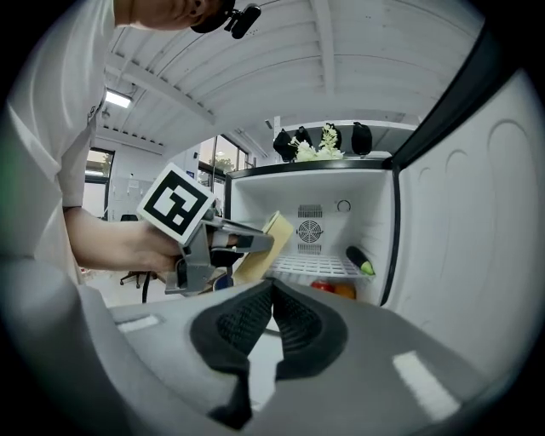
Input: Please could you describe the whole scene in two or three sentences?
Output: The wide-angle view looks past a pair of black gripper fingers towards a white-lined fridge with a wire shelf, a dark long vegetable with a green end, and some red and orange items lower down. On the left, someone in a white top holds a gripper with a black-and-white marker beside a pale yellow object. Black objects and whitish flowers sit above the fridge, and the room has a white ceiling with beams and windows in the background.
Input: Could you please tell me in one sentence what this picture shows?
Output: A person holding a gripper device with a black-and-white square marker is handling a pale yellow object in front of a small fridge, seen from a camera on another gripper.
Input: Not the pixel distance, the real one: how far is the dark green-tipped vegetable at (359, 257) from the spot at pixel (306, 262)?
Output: Straight line: 158 mm.
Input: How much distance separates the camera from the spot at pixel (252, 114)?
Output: It's 1688 mm away.
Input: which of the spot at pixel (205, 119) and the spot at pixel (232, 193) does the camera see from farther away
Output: The spot at pixel (205, 119) is further away.
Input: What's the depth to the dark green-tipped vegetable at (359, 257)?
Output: The camera is 315 mm from the dark green-tipped vegetable at (359, 257).
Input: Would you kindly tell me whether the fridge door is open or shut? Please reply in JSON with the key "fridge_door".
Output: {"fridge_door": "open"}
